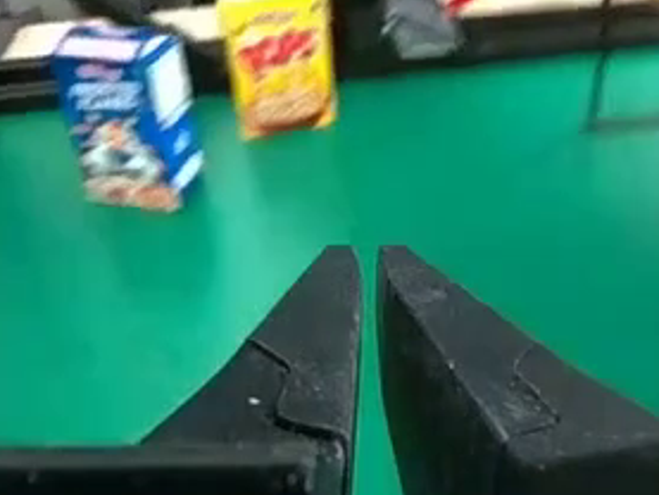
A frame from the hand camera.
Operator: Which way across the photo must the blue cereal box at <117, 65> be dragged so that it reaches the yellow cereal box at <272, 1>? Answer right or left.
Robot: Right
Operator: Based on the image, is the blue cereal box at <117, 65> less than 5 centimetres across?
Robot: No
